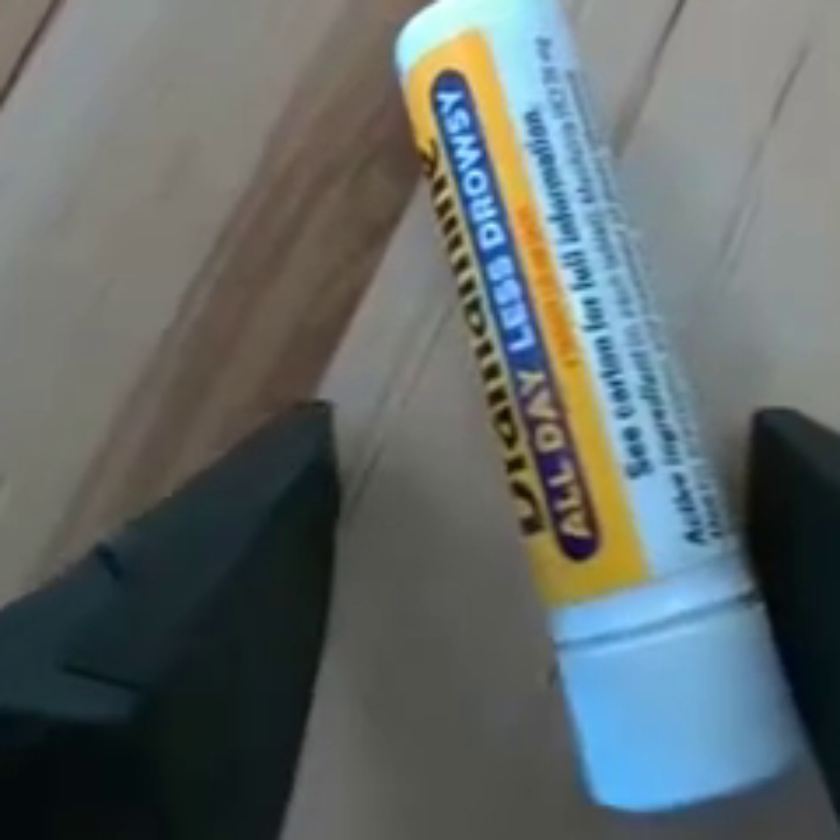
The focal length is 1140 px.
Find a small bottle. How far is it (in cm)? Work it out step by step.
Position in the image: (673, 684)
Opposite edges: (492, 423), (676, 367)
Apparent span = sqrt((676 - 492)**2 + (423 - 367)**2) = 192 px
True span ~ 1.7 cm
Depth = focal length * true span / apparent span = 1140 * 1.7 / 192 = 10.1 cm
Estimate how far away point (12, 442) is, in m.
0.111
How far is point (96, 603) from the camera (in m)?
0.067
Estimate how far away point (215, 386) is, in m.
0.112
